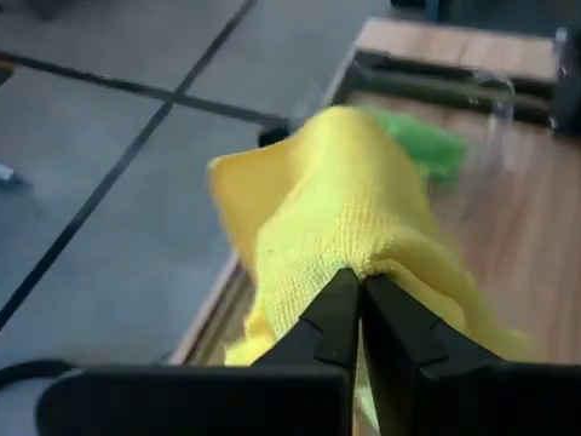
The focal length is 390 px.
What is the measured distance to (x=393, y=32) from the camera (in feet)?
2.32

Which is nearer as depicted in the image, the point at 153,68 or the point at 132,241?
the point at 132,241

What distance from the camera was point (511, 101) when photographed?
0.56 metres

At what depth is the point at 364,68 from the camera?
0.66m

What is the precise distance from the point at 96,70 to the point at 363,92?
2.37 metres

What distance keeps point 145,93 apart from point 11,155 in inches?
31.03

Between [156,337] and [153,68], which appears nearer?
[156,337]

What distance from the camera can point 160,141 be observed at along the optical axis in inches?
80.30

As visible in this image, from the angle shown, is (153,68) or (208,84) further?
(153,68)

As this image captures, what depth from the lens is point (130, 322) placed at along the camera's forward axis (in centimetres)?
153.8

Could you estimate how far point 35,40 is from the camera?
2.85 m

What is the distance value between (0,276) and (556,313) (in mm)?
2114

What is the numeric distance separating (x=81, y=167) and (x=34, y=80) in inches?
38.34

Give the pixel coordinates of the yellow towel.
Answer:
(355, 248)

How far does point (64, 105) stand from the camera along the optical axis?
2387 millimetres

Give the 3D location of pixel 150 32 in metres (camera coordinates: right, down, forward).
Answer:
(-0.894, -1.199, 2.614)

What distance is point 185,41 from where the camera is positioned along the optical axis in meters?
2.47

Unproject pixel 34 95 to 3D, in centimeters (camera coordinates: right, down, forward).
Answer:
(-154.4, -74.5, 251.3)
